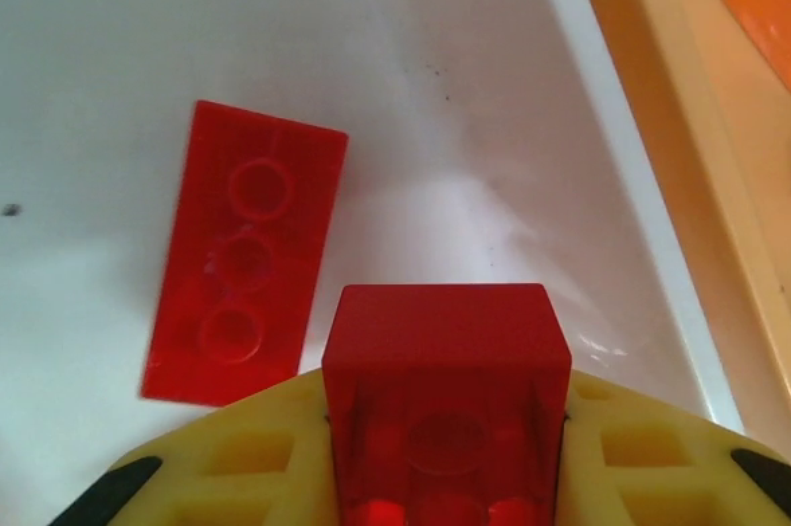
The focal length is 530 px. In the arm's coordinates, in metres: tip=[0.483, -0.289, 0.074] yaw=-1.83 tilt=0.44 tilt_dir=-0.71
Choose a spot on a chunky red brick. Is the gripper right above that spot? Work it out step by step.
Chunky red brick: at (445, 366)
Going straight down, the gripper lands at: (444, 396)
Error right in the picture ≈ -0.005 m
Error up in the picture ≈ 0.015 m
Picture right, in the arm's axes = (cos(yaw), sin(yaw)) = (cos(-1.83), sin(-1.83)) = (-0.256, -0.967)
Picture up, in the arm's axes = (-sin(yaw), cos(yaw)) = (0.967, -0.256)
Move = error right × picture right + error up × picture up = -0.005 × (-0.256, -0.967) + 0.015 × (0.967, -0.256) = (0.016, 0.001) m
Goal = tip + move = (0.483, -0.289) + (0.016, 0.001) = (0.499, -0.288) m
Length of the move = √(0.016² + 0.001²) = 0.016 m
Lined up (within 0.02 m)? 0.016 < 0.02, so yes
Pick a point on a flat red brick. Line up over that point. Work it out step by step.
Flat red brick: at (242, 251)
Going straight down, the gripper lands at: (444, 396)
Error right in the picture ≈ -0.037 m
Error up in the picture ≈ 0.024 m
Picture right, in the arm's axes = (cos(yaw), sin(yaw)) = (cos(-1.83), sin(-1.83)) = (-0.256, -0.967)
Picture up, in the arm's axes = (-sin(yaw), cos(yaw)) = (0.967, -0.256)
Move = error right × picture right + error up × picture up = -0.037 × (-0.256, -0.967) + 0.024 × (0.967, -0.256) = (0.033, 0.030) m
Goal = tip + move = (0.483, -0.289) + (0.033, 0.030) = (0.516, -0.259) m
Length of the move = √(0.033² + 0.030²) = 0.045 m
Lined up to begin with (within 0.02 m)? 0.045 ≥ 0.02, so no
